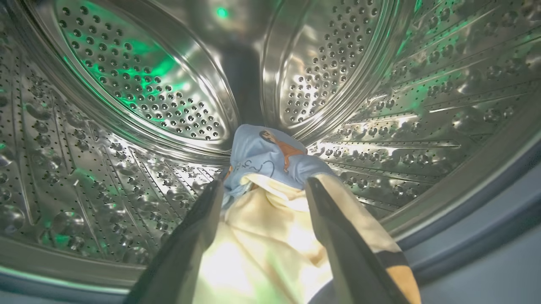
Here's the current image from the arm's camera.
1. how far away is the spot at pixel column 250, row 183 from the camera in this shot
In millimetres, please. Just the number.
130
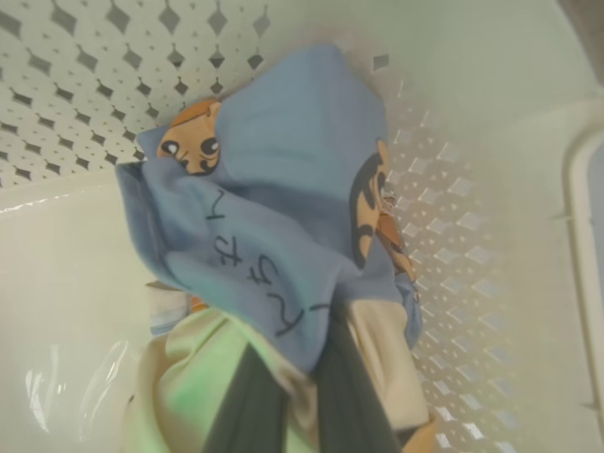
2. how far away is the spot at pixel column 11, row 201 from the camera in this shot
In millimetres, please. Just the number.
135
